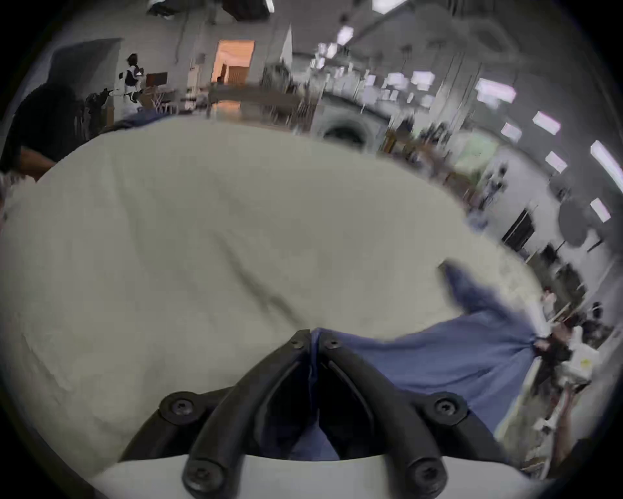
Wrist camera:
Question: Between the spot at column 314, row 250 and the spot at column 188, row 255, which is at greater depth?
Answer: The spot at column 314, row 250.

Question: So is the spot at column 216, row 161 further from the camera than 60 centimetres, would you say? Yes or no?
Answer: No.

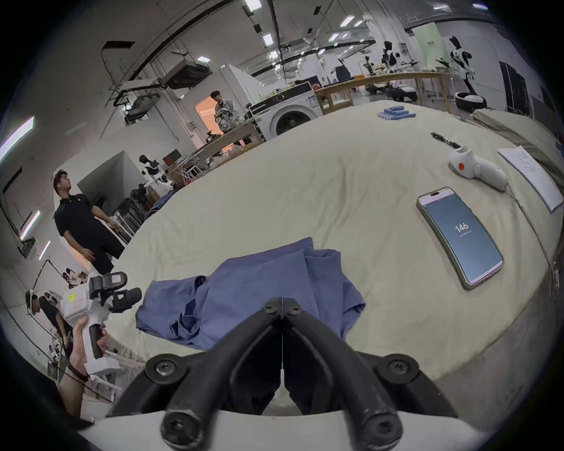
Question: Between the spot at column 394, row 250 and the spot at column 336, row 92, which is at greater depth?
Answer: The spot at column 336, row 92.

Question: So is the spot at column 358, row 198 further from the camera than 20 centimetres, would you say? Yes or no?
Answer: Yes.

